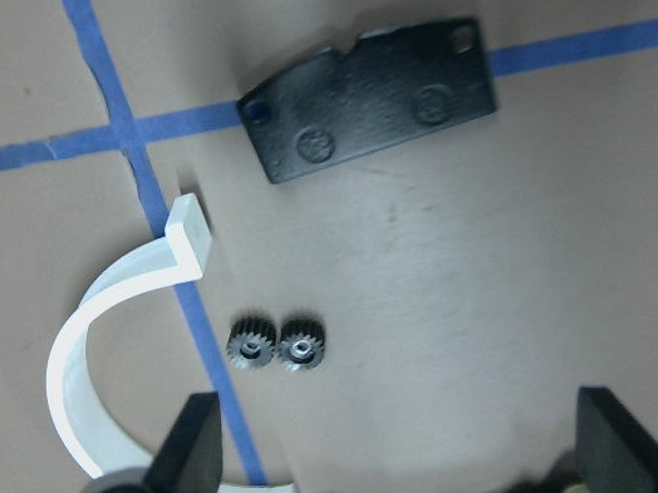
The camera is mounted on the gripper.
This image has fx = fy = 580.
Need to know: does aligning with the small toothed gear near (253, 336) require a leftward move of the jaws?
yes
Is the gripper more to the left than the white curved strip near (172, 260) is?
no
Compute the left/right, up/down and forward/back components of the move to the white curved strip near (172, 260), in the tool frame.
left: 8.2 centimetres, up: 2.4 centimetres and forward: 7.0 centimetres
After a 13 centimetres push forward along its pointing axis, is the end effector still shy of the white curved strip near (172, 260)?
no
